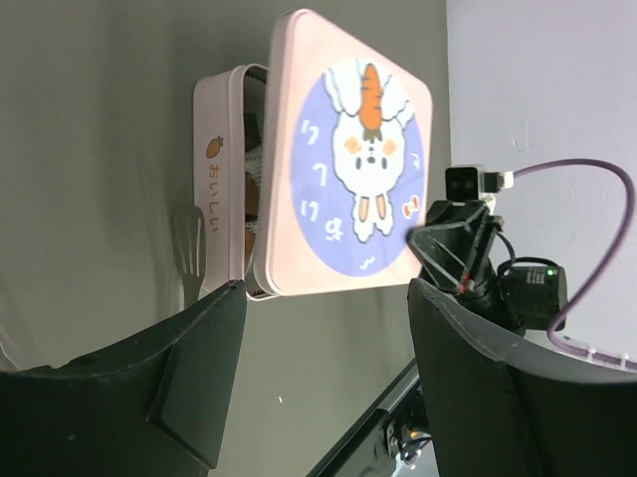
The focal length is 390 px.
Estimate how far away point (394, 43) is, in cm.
58.8
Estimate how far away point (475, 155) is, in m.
0.826
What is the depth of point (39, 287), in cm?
23.3
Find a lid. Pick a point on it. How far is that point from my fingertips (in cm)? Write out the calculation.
Where the fingertips would meet: at (326, 289), depth ≈ 14.9 cm
Lid: at (348, 114), depth ≈ 27.7 cm
Forward = object depth − fingertip depth = 27.7 − 14.9 = 12.8 cm
Right of the fingertips ≈ 1.7 cm
Down from the fingertips ≈ -10.8 cm
Total distance = √(forward² + right² + down²) = √(12.8² + 1.7² + (-10.8)²) = 16.8 cm
